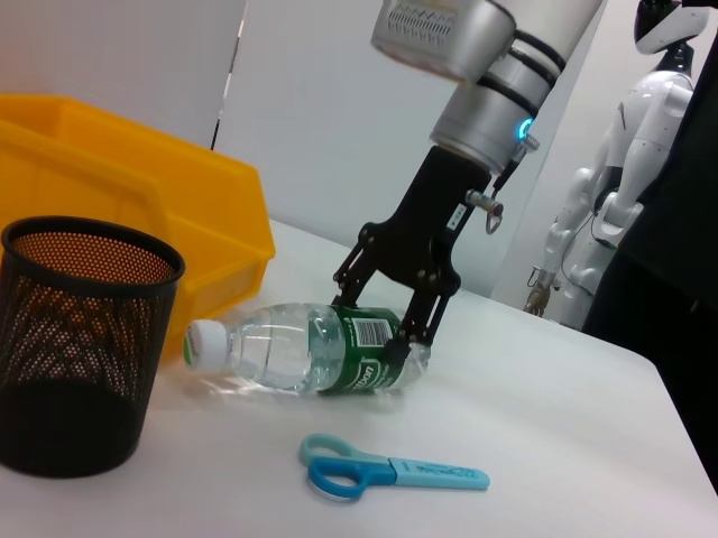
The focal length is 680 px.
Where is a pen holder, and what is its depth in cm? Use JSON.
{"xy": [79, 337], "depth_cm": 30.6}
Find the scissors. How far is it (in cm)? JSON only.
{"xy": [387, 472], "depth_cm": 39.9}
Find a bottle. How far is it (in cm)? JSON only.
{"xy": [282, 349], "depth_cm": 43.5}
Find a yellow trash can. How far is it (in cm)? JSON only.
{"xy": [136, 181], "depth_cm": 41.3}
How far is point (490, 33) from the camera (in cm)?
40.7
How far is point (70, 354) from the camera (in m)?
0.31
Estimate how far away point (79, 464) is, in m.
0.33
